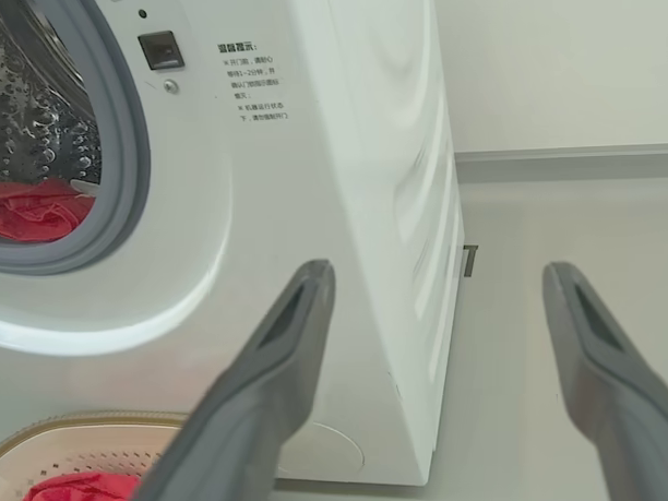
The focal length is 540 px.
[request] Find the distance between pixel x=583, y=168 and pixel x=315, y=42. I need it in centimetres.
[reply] About 83.1 cm
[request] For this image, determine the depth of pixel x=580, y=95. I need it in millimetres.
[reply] About 816 mm
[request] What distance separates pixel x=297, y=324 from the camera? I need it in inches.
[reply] About 3.6 in
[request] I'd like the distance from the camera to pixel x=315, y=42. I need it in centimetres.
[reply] About 29.6 cm
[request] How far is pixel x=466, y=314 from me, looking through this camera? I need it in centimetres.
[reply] About 73.7 cm
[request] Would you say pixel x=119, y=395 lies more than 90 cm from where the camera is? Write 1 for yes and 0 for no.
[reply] 0
